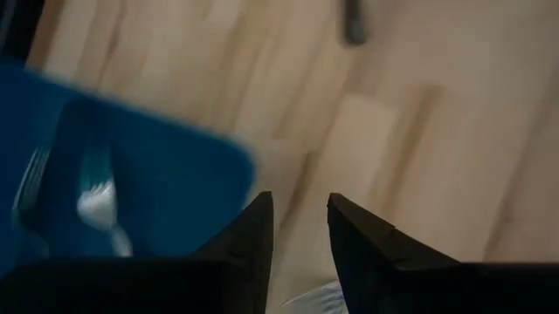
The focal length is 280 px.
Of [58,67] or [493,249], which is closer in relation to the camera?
[493,249]

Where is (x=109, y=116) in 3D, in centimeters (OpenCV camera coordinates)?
(-13.7, -3.5, 22.4)

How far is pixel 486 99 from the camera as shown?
205 millimetres

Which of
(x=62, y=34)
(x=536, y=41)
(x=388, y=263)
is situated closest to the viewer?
(x=388, y=263)

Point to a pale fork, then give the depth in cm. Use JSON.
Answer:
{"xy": [99, 208], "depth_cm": 20.5}

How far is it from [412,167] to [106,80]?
0.813 feet

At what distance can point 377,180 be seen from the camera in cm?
21.1

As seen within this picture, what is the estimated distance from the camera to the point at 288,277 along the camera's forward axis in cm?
21.6

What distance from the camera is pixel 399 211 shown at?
0.210 m

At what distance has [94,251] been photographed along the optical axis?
0.740ft

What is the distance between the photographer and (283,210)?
0.709 feet

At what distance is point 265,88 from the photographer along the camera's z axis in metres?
0.216

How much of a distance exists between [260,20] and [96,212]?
0.617 ft

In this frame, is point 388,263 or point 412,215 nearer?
point 388,263

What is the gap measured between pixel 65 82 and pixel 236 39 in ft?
0.469

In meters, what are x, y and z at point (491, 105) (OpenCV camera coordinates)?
(0.153, -0.040, 0.204)

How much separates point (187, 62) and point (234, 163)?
0.087 m

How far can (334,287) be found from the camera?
21.4 cm
